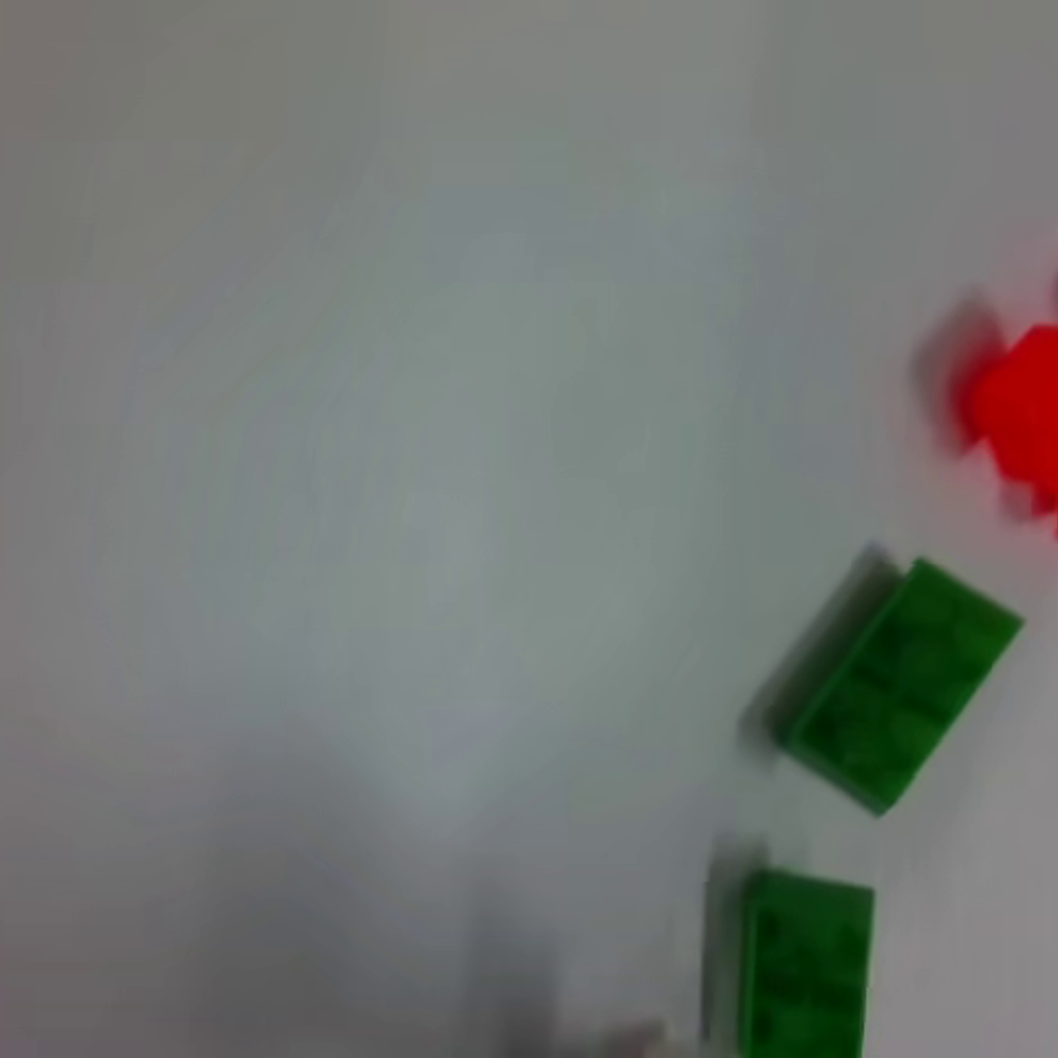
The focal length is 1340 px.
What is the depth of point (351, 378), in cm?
13.4
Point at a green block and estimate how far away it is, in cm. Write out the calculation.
Position in the image: (900, 688)
Opposite edges: (830, 779), (969, 588)
Size in the image = √((969 − 830)² + (779 − 588)²) = 236 px
Real size ≈ 3.2 cm
Distance = focal length × real size ÷ size in the image = 1340 × 3.2 ÷ 236 = 18.2 cm
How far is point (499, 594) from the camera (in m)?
0.15
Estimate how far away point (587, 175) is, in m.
0.14
